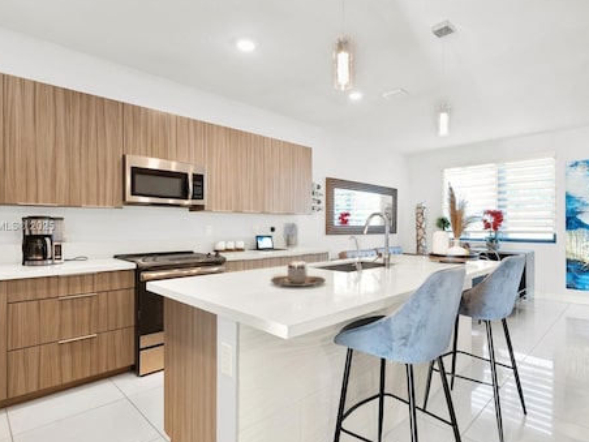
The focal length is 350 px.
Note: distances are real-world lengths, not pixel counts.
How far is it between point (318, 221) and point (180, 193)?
7.55 ft

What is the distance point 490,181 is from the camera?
230 inches

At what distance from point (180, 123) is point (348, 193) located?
3062mm

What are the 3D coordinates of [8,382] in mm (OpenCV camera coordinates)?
(-1789, 1016, 2258)

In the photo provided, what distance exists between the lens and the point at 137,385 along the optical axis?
8.60 feet

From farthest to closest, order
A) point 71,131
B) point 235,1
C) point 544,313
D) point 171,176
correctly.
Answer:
point 544,313
point 171,176
point 71,131
point 235,1

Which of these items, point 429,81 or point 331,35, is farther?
point 429,81

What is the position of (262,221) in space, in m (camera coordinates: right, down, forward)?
(-0.39, 0.00, 4.43)

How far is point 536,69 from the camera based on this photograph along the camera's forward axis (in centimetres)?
318

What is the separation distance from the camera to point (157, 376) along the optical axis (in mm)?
2789

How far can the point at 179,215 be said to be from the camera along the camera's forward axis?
3.69 m

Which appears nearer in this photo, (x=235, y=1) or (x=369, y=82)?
(x=235, y=1)

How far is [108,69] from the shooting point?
3213 mm

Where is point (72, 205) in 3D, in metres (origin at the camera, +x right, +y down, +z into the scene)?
(-1.68, -0.12, 2.74)

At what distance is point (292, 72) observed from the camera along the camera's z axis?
334 cm

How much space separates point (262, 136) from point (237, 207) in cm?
93

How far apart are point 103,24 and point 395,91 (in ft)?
8.84

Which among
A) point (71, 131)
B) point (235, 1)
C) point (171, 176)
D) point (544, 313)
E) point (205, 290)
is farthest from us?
point (544, 313)

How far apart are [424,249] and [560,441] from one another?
15.5ft

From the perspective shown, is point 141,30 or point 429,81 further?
point 429,81

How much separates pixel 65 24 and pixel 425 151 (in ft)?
19.1

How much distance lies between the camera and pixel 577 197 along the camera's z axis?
4998 mm

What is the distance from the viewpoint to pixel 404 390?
2109 millimetres
